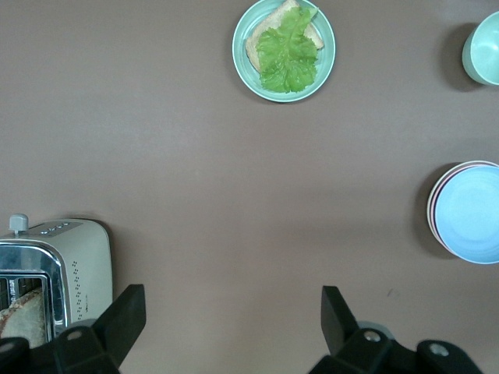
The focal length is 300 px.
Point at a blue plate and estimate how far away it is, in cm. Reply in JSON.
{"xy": [472, 213], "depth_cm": 62.6}
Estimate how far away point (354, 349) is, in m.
0.099
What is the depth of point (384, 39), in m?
0.600
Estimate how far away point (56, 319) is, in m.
0.468
